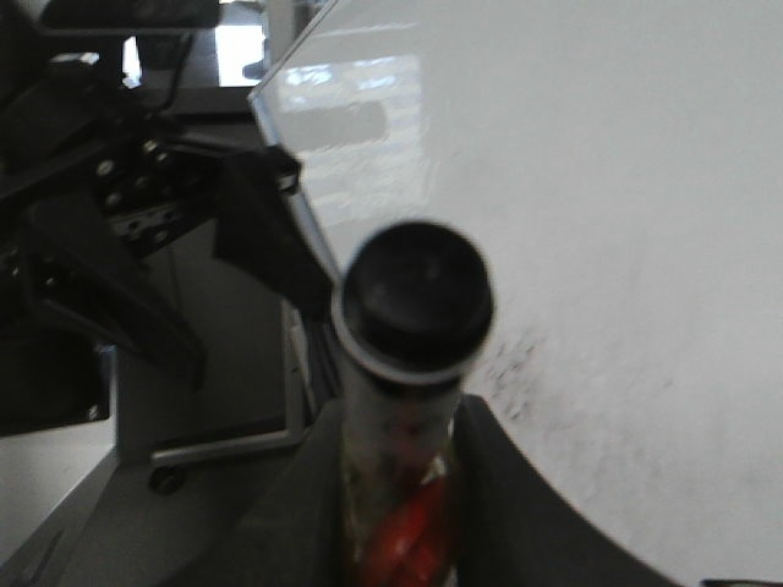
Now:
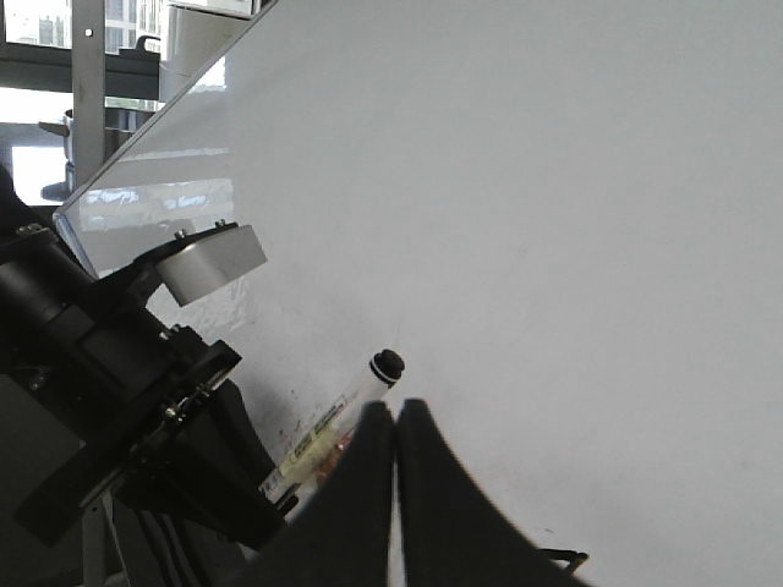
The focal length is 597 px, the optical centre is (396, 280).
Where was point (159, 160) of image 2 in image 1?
[349, 36]
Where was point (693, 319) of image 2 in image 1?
out of view
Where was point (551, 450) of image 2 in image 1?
out of view
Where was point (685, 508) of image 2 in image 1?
out of view
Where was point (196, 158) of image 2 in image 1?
[387, 31]
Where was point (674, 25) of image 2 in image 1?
out of view
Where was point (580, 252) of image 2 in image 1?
out of view
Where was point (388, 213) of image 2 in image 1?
[629, 92]
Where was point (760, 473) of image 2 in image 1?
out of view
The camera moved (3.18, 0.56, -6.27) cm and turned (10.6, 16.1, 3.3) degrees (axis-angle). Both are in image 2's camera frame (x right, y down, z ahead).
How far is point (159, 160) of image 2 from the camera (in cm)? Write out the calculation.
In image 1: (349, 36)
Lens distortion: small
Without the rotation = (349, 36) rotated by (-10.6, -16.1, -3.3) degrees = (168, 154)
Shift in x = 168 - 159 = 9 px, too small to triangulate
Estimated depth ~ 74.0 cm
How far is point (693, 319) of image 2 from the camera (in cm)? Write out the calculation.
In image 1: out of view, so can't triangulate
Estimated depth ~ 28.0 cm
